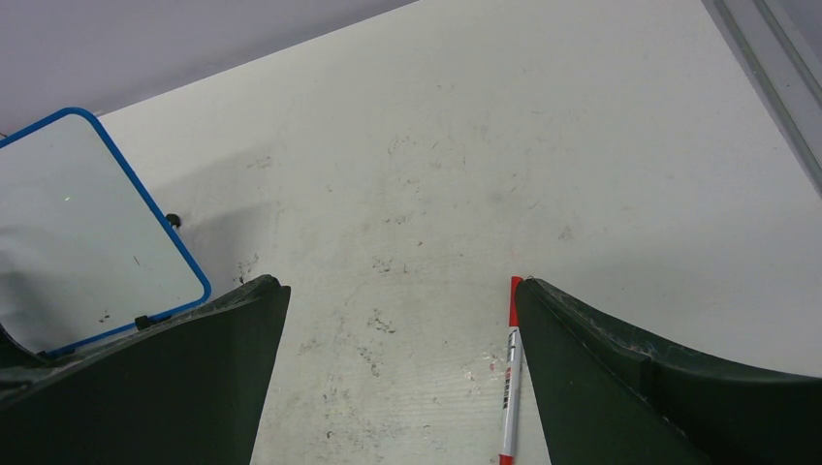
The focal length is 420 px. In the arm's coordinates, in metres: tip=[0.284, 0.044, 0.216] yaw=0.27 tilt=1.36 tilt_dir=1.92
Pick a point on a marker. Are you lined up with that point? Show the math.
Marker: pixel (515, 375)
Going straight down, the gripper lands at: (498, 372)
Error right in the image ≈ 0.013 m
Error up in the image ≈ -0.003 m
Image right, in the arm's axes = (cos(yaw), sin(yaw)) = (cos(0.27), sin(0.27)) = (0.964, 0.267)
Image up, in the arm's axes = (-sin(yaw), cos(yaw)) = (-0.267, 0.964)
Move = error right * image right + error up * image up = 0.013 * (0.964, 0.267) + (-0.003) * (-0.267, 0.964) = (0.013, 0.001) m
Target = tip + move = (0.284, 0.044) + (0.013, 0.001) = (0.297, 0.045) m
Length of the move = sqrt(0.013^2 + 0.001^2) = 0.013 m
Lined up (within 0.02 m)? 0.013 < 0.02, so yes
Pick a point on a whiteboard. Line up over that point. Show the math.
Whiteboard: pixel (98, 266)
Going straight down, the gripper lands at: (498, 372)
Error right in the image ≈ -0.380 m
Error up in the image ≈ 0.108 m
Image right, in the arm's axes = (cos(yaw), sin(yaw)) = (cos(0.27), sin(0.27)) = (0.964, 0.267)
Image up, in the arm's axes = (-sin(yaw), cos(yaw)) = (-0.267, 0.964)
Move = error right * image right + error up * image up = -0.380 * (0.964, 0.267) + 0.108 * (-0.267, 0.964) = (-0.395, 0.003) m
Target = tip + move = (0.284, 0.044) + (-0.395, 0.003) = (-0.111, 0.047) m
Length of the move = sqrt((-0.395)^2 + 0.003^2) = 0.395 m
Already lined up (within 0.02 m)? 0.395 >= 0.02, so no
